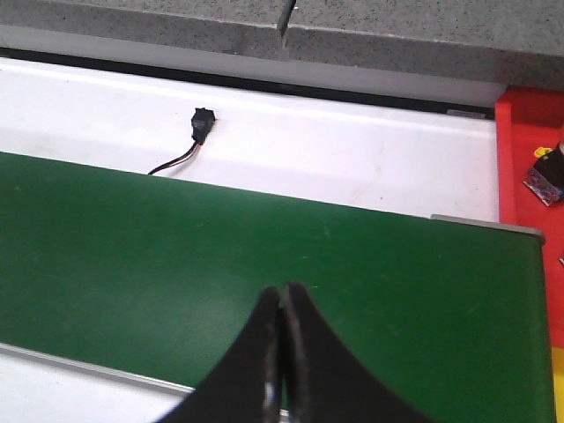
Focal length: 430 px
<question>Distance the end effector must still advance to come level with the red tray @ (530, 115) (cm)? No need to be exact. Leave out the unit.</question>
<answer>34</answer>
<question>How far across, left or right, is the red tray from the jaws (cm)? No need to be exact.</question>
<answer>right 24</answer>
